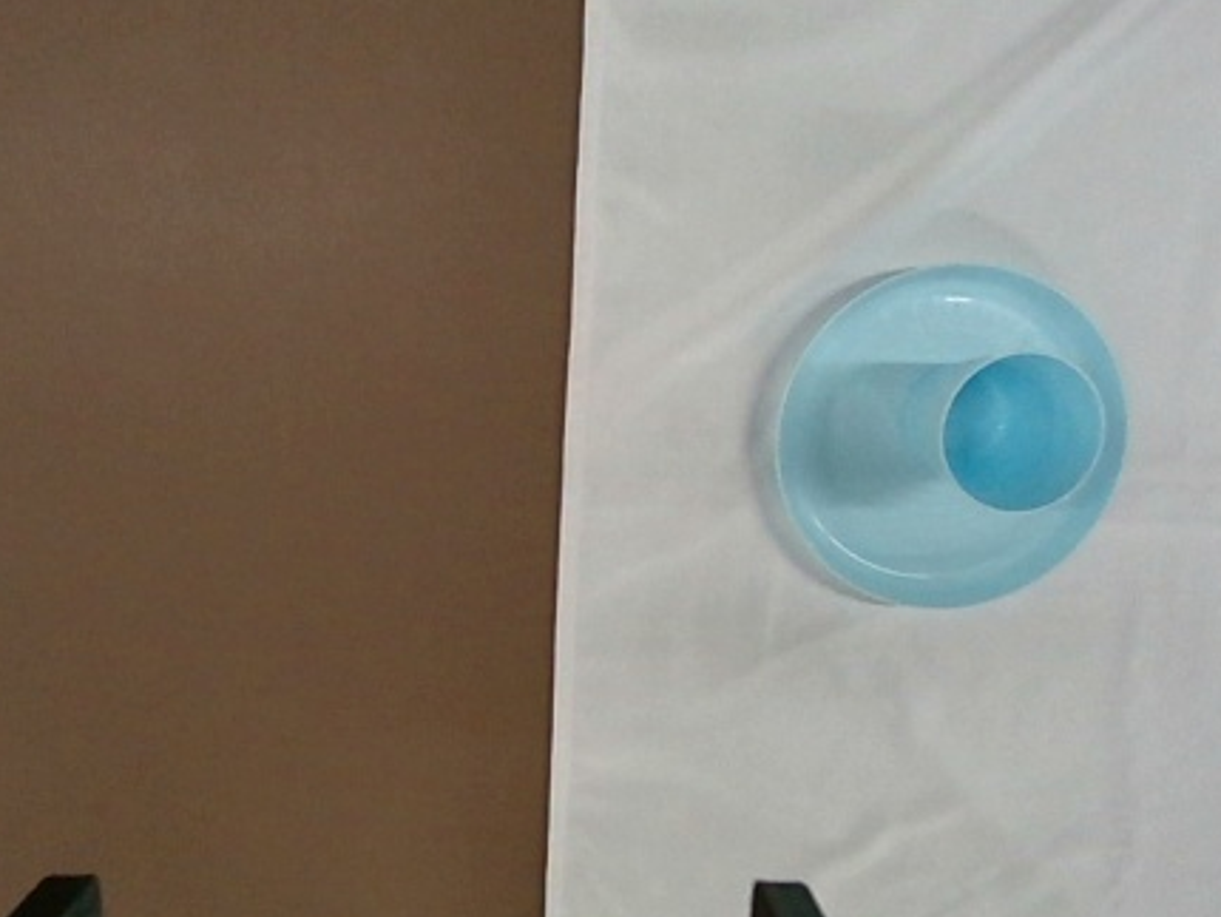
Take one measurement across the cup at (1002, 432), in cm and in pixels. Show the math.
Physical size ≈ 13.3 cm
Edges: (824, 432), (1103, 432)
Size in the image = 1103 - 824 = 279 px
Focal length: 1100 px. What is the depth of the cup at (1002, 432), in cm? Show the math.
Distance from the camera = focal length × physical size / size in the image = 1100 × 13.3 / 279 = 52.4 cm
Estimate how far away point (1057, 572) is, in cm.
60.8
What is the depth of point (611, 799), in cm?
64.4
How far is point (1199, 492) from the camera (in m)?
0.60
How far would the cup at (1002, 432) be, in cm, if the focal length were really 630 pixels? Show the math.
Distance from the camera = focal length × physical size / size in the image = 630 × 13.3 / 279 = 30.0 cm
